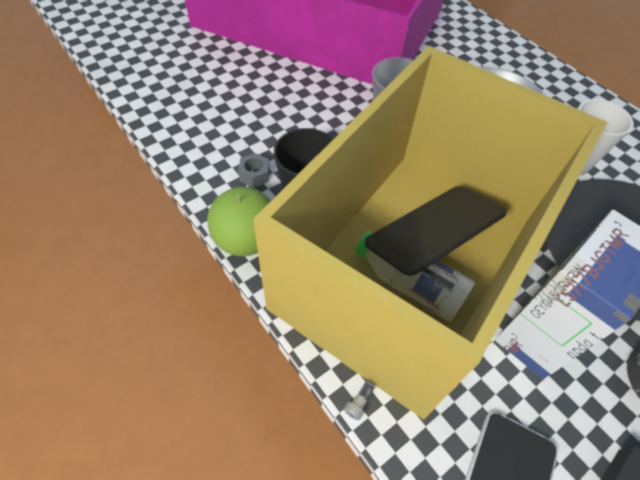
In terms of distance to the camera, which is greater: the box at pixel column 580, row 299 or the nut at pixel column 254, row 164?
The nut.
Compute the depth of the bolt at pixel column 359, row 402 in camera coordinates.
0.447 meters.
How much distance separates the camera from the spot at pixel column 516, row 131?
0.510 meters.
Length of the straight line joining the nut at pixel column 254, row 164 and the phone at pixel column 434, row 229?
0.260 meters.
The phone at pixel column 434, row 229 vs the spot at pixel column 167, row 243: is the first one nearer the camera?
Yes.
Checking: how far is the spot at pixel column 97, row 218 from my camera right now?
1.360 meters.
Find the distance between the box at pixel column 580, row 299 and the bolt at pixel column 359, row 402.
0.218 meters.
